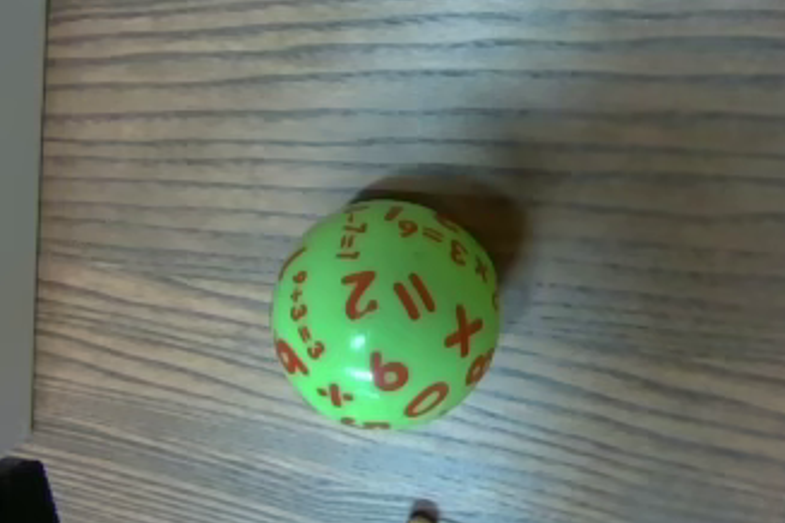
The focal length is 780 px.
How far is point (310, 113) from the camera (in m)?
0.250
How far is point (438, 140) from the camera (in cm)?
24.3
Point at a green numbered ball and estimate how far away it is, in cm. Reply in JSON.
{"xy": [387, 274], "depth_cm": 19.8}
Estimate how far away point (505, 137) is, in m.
0.238
